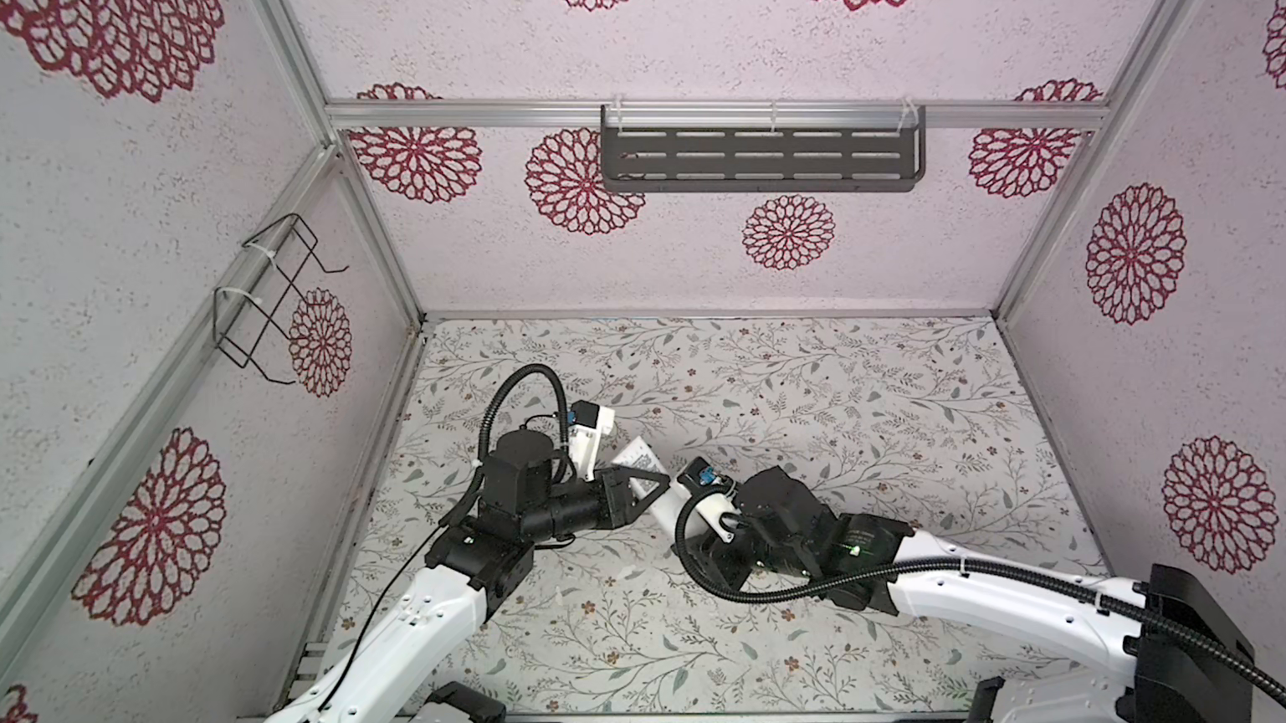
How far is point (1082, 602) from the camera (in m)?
0.458
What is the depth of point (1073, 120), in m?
0.959
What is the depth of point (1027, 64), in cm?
90.9
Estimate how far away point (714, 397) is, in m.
1.112
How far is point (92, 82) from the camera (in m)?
0.589
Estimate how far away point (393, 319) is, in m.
1.226
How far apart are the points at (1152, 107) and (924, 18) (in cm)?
36.1
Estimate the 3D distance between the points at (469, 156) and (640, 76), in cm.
31.4
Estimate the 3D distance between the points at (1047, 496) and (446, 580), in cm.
89.9
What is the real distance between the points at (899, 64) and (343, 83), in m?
0.819
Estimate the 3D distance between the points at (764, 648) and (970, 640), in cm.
28.2
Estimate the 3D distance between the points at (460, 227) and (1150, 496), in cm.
118.7
